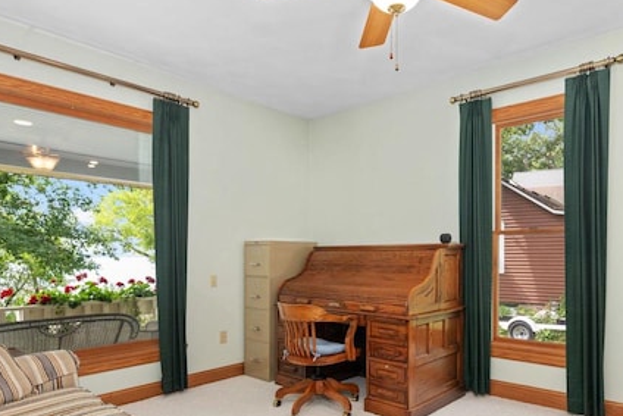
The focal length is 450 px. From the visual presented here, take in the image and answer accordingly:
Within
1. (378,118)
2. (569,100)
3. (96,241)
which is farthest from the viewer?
(378,118)

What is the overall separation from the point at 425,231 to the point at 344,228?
3.17ft

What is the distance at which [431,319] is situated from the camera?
3259 millimetres

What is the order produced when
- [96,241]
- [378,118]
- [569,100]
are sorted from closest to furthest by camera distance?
[569,100] < [96,241] < [378,118]

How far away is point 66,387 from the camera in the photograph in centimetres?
262

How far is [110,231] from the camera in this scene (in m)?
3.80

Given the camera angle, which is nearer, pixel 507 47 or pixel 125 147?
pixel 507 47

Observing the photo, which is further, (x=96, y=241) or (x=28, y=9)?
(x=96, y=241)

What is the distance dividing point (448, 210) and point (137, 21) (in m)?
2.69

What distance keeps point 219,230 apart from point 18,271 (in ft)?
5.01

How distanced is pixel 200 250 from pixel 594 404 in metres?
3.33

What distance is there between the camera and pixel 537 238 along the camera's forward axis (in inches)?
134

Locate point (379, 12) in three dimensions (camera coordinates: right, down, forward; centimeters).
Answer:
(34, -94, 225)

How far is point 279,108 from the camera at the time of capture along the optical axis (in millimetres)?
4816

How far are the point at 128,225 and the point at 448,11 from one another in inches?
114

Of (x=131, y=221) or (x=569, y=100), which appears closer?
(x=569, y=100)

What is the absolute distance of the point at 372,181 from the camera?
447 cm

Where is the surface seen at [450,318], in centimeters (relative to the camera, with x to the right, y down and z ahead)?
(112, 89, 348)

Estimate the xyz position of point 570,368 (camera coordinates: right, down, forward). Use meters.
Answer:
(1.82, 1.12, 2.92)

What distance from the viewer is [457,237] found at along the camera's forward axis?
3731 mm

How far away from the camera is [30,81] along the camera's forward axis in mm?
3388

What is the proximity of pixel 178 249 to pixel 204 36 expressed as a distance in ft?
5.45

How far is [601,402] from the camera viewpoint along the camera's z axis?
9.08 ft
